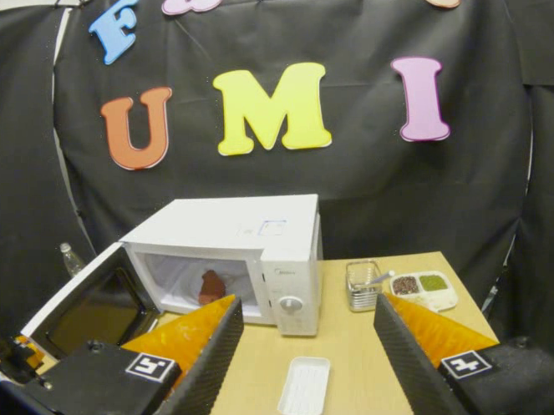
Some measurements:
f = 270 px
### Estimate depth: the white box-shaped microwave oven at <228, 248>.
45.1 cm

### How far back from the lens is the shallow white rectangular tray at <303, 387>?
36.7 cm

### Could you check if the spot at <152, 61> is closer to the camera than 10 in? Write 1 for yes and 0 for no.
0

